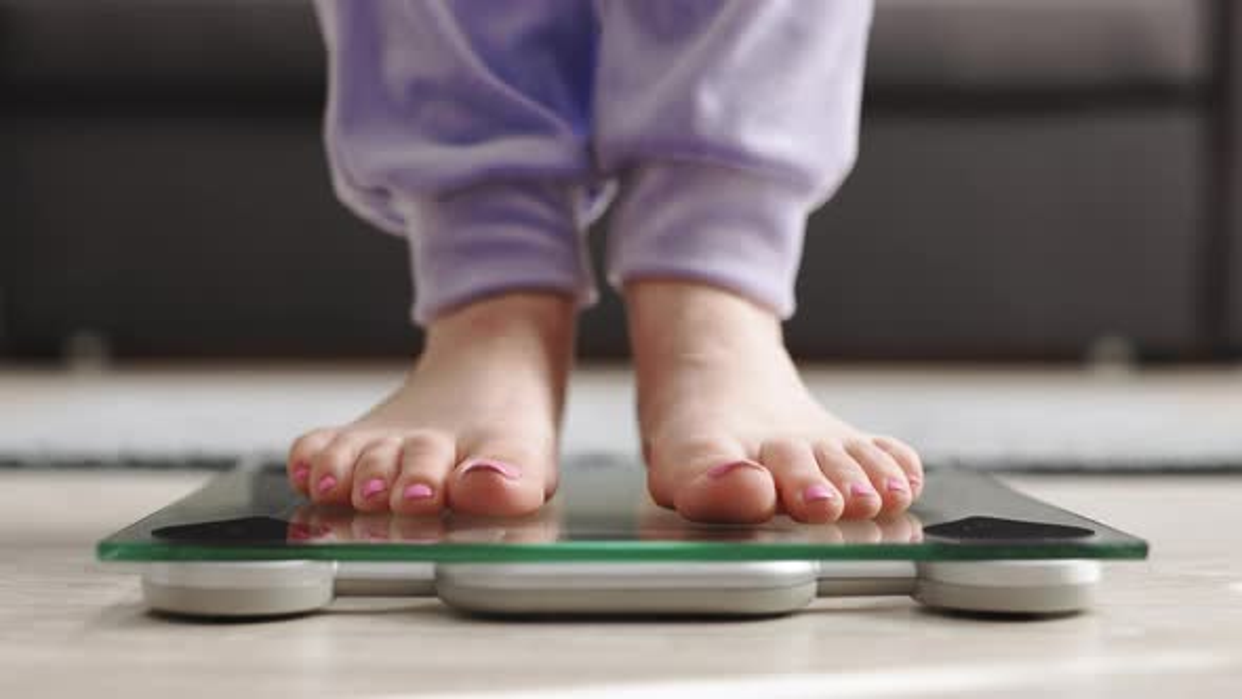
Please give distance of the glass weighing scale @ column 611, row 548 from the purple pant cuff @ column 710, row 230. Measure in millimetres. 242 millimeters
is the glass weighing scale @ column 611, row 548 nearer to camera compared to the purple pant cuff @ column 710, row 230 Yes
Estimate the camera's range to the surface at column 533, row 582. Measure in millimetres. 696 millimeters
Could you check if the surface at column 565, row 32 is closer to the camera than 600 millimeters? No
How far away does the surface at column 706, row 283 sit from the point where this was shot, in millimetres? 904 millimeters
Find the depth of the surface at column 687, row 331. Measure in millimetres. 883 millimeters
